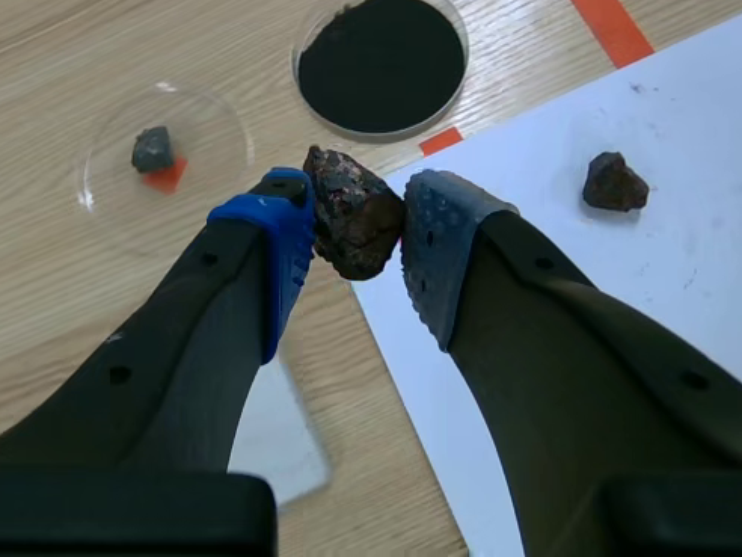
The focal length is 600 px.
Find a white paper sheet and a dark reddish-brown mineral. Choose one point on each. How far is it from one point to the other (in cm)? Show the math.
White paper sheet: pixel (692, 115), depth ≈ 27.2 cm
Dark reddish-brown mineral: pixel (613, 186), depth ≈ 25.4 cm
Gap across the image ≈ 5.8 cm
Depth gap = 27.2 - 25.4 = 1.8 cm
Straight-line distance = sqrt(gap across the image^2 + depth gap^2) = sqrt(5.8^2 + 1.8^2) = 6.1 cm
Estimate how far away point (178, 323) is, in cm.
8.6
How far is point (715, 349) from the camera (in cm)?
24.4
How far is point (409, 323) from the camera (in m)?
0.266
